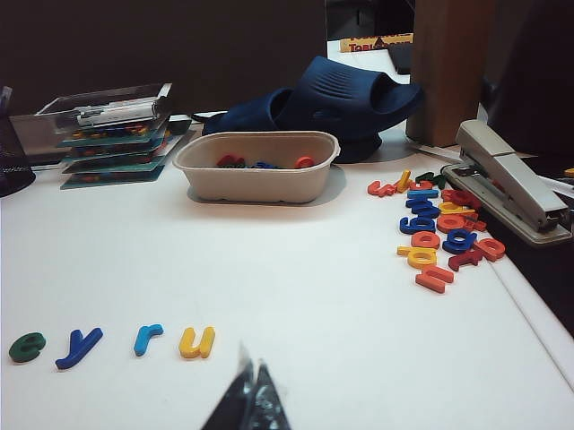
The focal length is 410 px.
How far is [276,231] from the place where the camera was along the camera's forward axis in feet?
1.35

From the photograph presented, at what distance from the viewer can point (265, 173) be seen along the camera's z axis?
0.42 metres

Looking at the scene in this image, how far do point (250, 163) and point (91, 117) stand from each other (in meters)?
0.24

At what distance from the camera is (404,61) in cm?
94.5

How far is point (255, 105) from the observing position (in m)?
0.58

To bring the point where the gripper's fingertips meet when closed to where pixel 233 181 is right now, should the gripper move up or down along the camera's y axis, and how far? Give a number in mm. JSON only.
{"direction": "up", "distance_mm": 73}

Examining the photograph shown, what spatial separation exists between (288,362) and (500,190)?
27.1 cm

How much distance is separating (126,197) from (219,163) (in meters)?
0.12

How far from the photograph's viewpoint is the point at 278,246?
39.1cm

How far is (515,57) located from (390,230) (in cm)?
29.6

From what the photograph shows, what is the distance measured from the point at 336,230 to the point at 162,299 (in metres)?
0.17

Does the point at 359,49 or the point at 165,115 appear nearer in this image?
the point at 165,115

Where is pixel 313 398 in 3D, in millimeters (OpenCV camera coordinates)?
(13, 113, 251)

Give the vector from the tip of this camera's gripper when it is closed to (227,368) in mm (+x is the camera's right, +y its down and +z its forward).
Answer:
(-35, 67, 180)

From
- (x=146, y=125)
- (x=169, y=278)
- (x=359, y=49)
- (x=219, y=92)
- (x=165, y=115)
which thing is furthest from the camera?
(x=359, y=49)

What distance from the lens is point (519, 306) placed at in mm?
299

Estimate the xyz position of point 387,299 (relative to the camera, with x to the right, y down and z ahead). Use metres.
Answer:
(0.074, 0.067, 0.317)

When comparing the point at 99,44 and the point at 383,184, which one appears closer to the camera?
the point at 383,184

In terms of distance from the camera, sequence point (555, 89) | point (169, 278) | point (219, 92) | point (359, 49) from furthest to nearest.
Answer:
point (359, 49) > point (219, 92) > point (555, 89) > point (169, 278)

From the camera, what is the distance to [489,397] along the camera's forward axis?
0.791 ft

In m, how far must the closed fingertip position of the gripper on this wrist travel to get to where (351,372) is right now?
0.19

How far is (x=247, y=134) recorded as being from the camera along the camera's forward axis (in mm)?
524

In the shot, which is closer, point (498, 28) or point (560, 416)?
point (560, 416)

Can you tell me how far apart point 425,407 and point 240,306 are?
0.15m

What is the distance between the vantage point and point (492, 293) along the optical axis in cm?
31.2

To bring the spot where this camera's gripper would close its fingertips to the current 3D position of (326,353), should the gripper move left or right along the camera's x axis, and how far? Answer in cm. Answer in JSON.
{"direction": "right", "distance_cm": 3.2}

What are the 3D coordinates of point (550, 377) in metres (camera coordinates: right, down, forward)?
(0.157, 0.100, 0.248)
